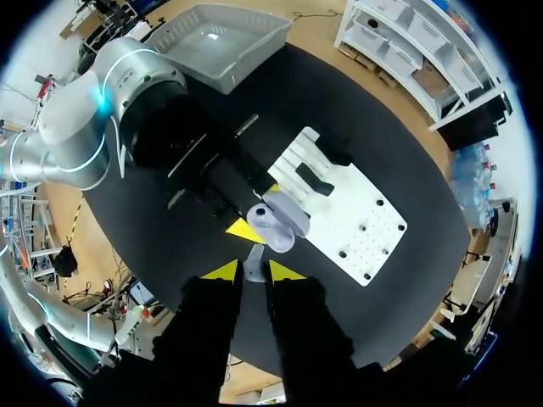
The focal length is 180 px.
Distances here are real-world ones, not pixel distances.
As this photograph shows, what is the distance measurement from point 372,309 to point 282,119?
448 millimetres

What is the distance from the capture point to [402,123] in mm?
296

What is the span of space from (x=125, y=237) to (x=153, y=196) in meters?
0.138

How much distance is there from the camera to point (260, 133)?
313 mm

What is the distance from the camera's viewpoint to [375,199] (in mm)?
289

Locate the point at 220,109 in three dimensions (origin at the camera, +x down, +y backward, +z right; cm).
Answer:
(-17.6, -32.1, -8.1)

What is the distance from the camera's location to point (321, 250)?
0.293 meters

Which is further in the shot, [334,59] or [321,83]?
[334,59]

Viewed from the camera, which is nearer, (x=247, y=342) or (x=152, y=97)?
(x=152, y=97)

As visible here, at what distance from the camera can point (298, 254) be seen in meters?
0.302

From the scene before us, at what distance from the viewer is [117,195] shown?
32.6 centimetres

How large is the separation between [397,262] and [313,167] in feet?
0.915

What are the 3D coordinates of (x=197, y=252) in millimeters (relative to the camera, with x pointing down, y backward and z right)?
(102, -313, -119)

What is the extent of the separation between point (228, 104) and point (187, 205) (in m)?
0.213

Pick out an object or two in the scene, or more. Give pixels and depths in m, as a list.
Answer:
- case (276, 222): 0.152 m

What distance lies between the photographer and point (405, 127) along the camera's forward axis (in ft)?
0.968

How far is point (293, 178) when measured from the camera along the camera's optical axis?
30.0 cm
